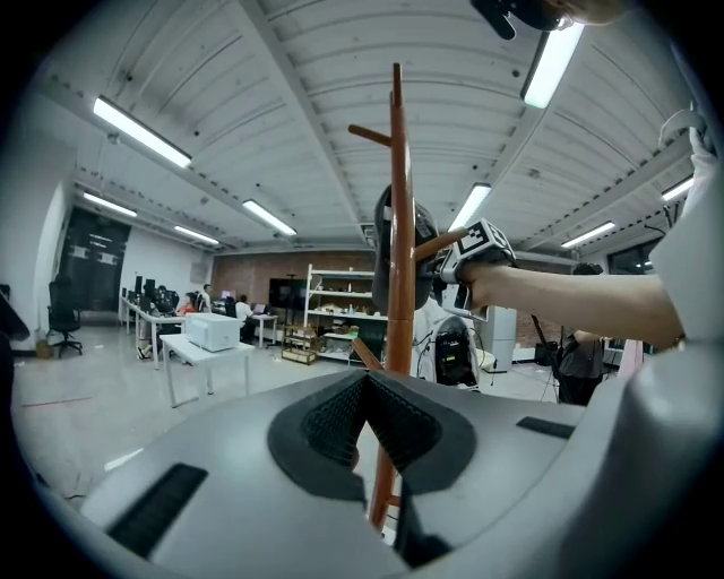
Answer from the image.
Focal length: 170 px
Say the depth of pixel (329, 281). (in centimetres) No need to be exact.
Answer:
It's about 377 centimetres away.
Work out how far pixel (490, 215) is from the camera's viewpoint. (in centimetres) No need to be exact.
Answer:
The depth is 240 centimetres.
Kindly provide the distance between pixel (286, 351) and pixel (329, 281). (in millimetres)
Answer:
Around 1745 millimetres, point to point.
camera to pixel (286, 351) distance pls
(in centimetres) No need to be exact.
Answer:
Around 315 centimetres.
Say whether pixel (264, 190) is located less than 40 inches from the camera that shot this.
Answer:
no
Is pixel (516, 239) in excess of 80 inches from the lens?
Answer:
yes
